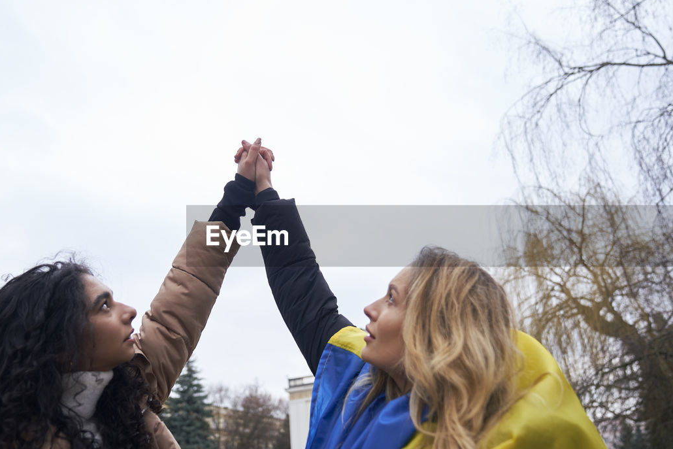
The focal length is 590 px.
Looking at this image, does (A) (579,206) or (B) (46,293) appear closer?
(B) (46,293)

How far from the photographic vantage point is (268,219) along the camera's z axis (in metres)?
2.15

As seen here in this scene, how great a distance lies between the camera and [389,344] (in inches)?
61.2

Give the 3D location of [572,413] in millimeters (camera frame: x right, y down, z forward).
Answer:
(474, 380, 1198)

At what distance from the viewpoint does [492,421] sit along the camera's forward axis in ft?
3.99

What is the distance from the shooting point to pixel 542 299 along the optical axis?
9.45 metres

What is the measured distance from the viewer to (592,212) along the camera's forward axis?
944 centimetres

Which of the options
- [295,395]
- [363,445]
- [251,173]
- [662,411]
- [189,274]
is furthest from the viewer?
[295,395]

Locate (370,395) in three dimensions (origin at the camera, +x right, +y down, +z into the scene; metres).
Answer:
(0.09, 0.47, 1.63)

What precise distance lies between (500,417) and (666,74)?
5.73 metres

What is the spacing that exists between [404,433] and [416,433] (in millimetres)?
28

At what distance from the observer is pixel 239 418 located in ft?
121

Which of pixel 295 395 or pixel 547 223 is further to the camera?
pixel 295 395

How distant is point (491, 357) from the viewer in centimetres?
132

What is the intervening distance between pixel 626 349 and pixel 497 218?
282 cm

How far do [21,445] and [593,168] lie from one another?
686 centimetres

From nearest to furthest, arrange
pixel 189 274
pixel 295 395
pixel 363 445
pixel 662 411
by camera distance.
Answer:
1. pixel 363 445
2. pixel 189 274
3. pixel 662 411
4. pixel 295 395

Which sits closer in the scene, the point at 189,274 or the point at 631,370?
the point at 189,274

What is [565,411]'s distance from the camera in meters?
1.20

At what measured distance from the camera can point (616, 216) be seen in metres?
9.13

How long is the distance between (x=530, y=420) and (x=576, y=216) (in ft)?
29.4

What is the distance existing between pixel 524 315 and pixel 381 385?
8408mm

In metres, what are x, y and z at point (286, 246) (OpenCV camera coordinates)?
(-0.18, 0.08, 2.14)
